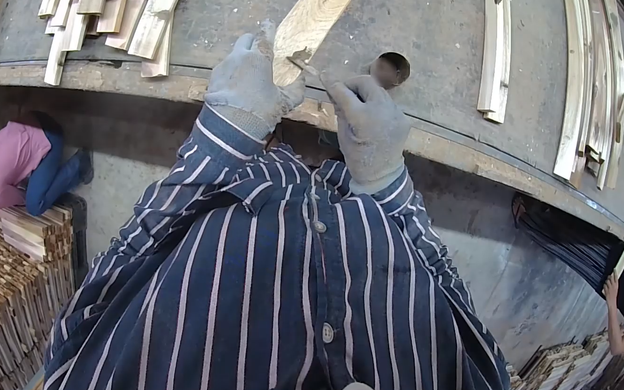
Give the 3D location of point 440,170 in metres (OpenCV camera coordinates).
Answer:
(0.647, -0.115, 1.340)

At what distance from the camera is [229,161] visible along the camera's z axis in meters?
0.252

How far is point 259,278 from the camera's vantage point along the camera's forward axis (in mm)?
186

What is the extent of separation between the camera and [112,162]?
1.220 metres

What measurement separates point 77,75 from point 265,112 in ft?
1.526

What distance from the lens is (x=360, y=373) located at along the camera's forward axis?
0.152 meters

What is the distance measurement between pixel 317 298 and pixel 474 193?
1501 mm

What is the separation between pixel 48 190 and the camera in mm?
905

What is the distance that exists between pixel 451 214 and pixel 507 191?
414mm

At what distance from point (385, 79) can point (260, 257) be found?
367 millimetres

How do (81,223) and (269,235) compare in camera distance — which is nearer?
(269,235)

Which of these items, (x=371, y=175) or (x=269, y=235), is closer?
(x=269, y=235)

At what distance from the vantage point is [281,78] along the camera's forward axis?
0.949 feet

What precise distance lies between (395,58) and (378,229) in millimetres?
302

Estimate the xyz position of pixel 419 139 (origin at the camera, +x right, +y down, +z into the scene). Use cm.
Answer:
(19.6, -9.7, 49.0)

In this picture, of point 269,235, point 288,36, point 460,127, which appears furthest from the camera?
point 460,127

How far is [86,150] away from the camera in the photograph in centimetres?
115.3

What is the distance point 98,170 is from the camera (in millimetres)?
1216

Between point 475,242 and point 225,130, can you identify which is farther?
point 475,242

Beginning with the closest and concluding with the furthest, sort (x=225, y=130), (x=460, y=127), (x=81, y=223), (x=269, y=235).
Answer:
(x=269, y=235) < (x=225, y=130) < (x=460, y=127) < (x=81, y=223)

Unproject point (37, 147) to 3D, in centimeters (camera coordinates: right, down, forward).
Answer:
(-117.1, -20.9, 81.8)

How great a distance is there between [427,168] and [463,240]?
0.489m

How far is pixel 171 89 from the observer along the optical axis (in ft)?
1.416
